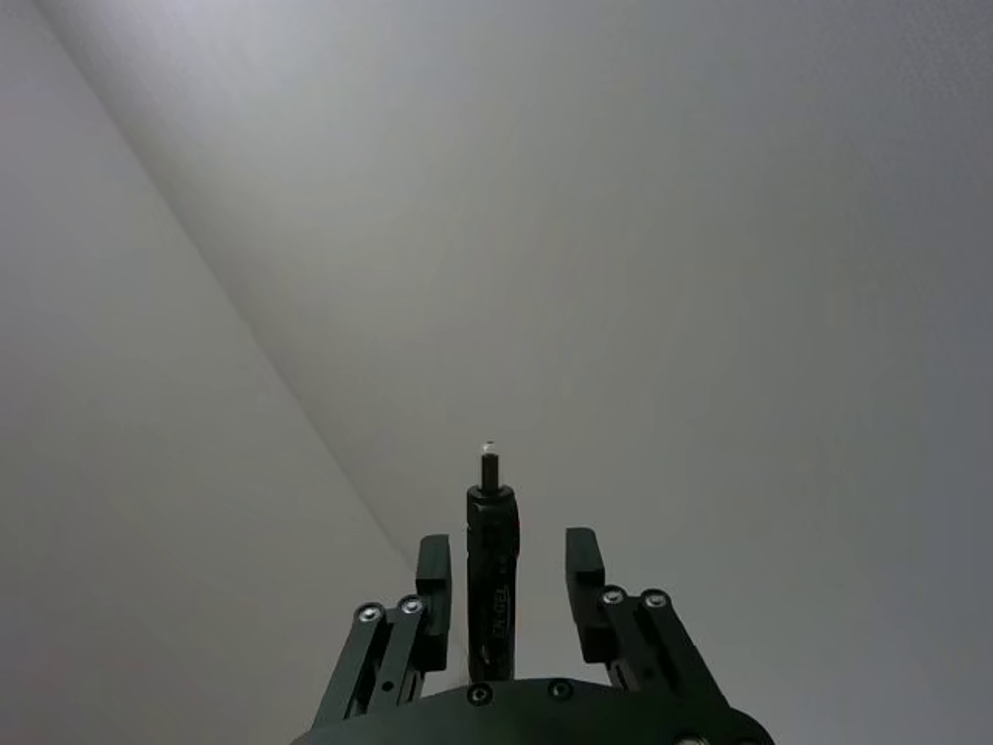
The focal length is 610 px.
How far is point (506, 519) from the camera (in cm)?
14.7
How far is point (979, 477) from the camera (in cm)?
31.7
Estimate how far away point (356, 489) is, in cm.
79.2
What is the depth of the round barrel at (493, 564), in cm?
14.6
